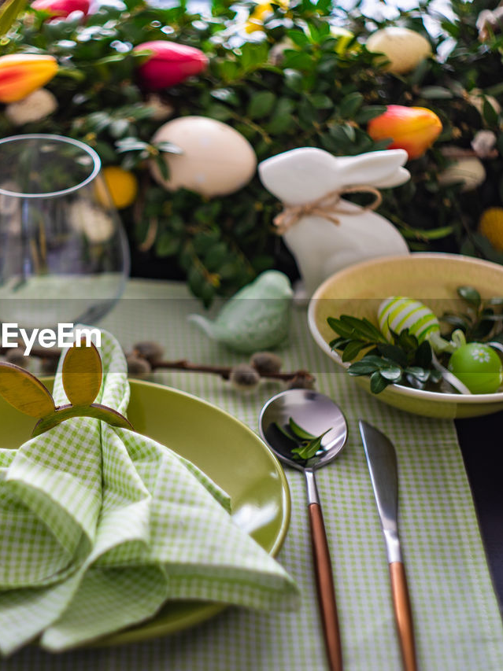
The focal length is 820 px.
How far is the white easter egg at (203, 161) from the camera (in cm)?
71.5
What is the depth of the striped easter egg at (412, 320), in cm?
62.2
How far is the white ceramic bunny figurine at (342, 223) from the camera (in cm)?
69.5
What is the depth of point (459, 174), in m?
0.76
